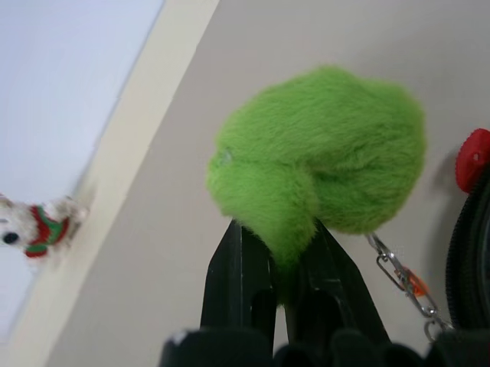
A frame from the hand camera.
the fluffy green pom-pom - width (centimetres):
5.4
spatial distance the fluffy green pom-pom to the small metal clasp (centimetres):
9.3
